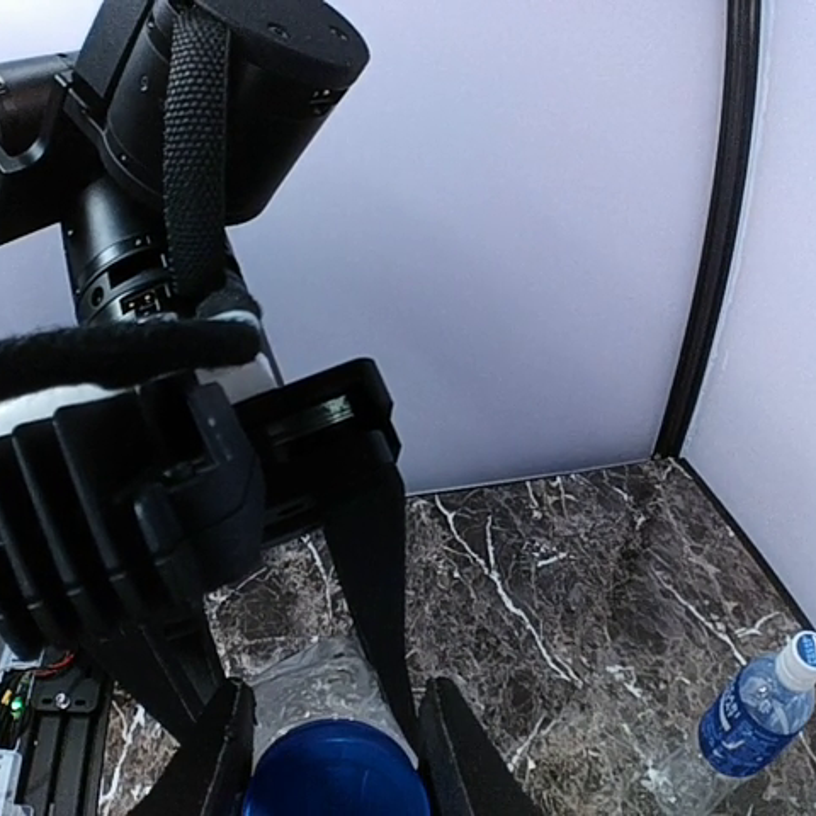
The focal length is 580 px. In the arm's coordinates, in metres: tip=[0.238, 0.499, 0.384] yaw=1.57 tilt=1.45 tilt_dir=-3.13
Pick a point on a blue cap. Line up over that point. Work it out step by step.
Blue cap: at (335, 765)
Going straight down, the gripper lands at: (338, 705)
Offset right in the image ≈ 0.000 m
Offset up in the image ≈ -0.013 m
Image right, in the arm's axes = (cos(yaw), sin(yaw)) = (cos(1.57), sin(1.57)) = (0.001, 1.000)
Image up, in the arm's axes = (-sin(yaw), cos(yaw)) = (-1.000, 0.001)
Move = offset right × image right + offset up × image up = 0.000 × (0.001, 1.000) + (-0.013) × (-1.000, 0.001) = (0.013, 0.000) m
Target = tip + move = (0.238, 0.499) + (0.013, 0.000) = (0.251, 0.499) m
Length of the move = √(0.013² + 0.000²) = 0.013 m
Lined up already (within 0.02 m)? 0.013 < 0.02, so yes
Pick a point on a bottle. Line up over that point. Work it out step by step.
Bottle: at (765, 706)
Going straight down, the gripper lands at: (338, 705)
Offset right in the image ≈ 0.251 m
Offset up in the image ≈ 0.069 m
Image right, in the arm's axes = (cos(yaw), sin(yaw)) = (cos(1.57), sin(1.57)) = (0.001, 1.000)
Image up, in the arm's axes = (-sin(yaw), cos(yaw)) = (-1.000, 0.001)
Move = offset right × image right + offset up × image up = 0.251 × (0.001, 1.000) + 0.069 × (-1.000, 0.001) = (-0.069, 0.251) m
Target = tip + move = (0.238, 0.499) + (-0.069, 0.251) = (0.169, 0.750) m
Length of the move = √((-0.069)² + 0.251²) = 0.260 m
Lined up already (within 0.02 m)? 0.260 ≥ 0.02, so no
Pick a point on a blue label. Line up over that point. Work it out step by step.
Blue label: at (738, 747)
Going straight down, the gripper lands at: (338, 705)
Offset right in the image ≈ 0.247 m
Offset up in the image ≈ 0.060 m (measured parallel to the ground, though from here the point appears below the landing spot)
Image right, in the arm's axes = (cos(yaw), sin(yaw)) = (cos(1.57), sin(1.57)) = (0.001, 1.000)
Image up, in the arm's axes = (-sin(yaw), cos(yaw)) = (-1.000, 0.001)
Move = offset right × image right + offset up × image up = 0.247 × (0.001, 1.000) + 0.060 × (-1.000, 0.001) = (-0.060, 0.247) m
Target = tip + move = (0.238, 0.499) + (-0.060, 0.247) = (0.178, 0.746) m
Length of the move = √((-0.060)² + 0.247²) = 0.254 m
Lined up already (within 0.02 m)? 0.254 ≥ 0.02, so no
